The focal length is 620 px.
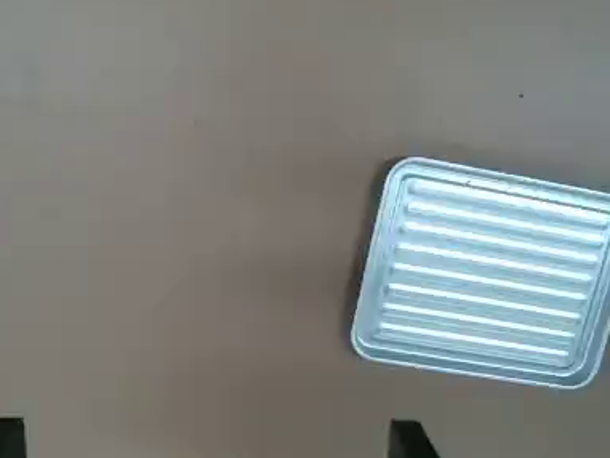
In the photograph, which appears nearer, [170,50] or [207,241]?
[170,50]

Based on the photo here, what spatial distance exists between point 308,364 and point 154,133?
0.872 feet

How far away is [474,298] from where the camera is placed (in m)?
0.623

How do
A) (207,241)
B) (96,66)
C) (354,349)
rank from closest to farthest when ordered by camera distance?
(96,66), (207,241), (354,349)

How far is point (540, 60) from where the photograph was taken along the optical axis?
0.588 metres

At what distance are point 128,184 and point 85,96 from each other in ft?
0.281

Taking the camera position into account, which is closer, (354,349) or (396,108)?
(396,108)

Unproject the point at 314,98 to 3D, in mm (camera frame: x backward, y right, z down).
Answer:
(-562, 8, -117)

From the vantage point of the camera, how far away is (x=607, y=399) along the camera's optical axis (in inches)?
26.48

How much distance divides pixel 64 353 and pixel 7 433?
1.583 ft

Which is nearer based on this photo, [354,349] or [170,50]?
[170,50]

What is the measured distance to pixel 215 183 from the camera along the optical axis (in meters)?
0.562

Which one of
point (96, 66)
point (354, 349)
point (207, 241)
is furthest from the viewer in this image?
point (354, 349)

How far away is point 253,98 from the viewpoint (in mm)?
553

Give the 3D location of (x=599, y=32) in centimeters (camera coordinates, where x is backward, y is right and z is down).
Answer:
(-59.2, 26.7, -18.0)

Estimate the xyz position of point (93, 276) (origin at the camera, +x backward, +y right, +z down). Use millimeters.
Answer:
(-560, -196, 44)

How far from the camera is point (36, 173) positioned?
53.4 cm

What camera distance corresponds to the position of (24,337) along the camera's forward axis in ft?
1.840

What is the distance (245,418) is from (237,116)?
29.5 centimetres

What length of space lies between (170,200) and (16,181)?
0.452 feet

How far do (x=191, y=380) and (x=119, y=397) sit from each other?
7.2 centimetres

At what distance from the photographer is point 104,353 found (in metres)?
0.577

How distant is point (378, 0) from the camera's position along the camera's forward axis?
55.3 centimetres
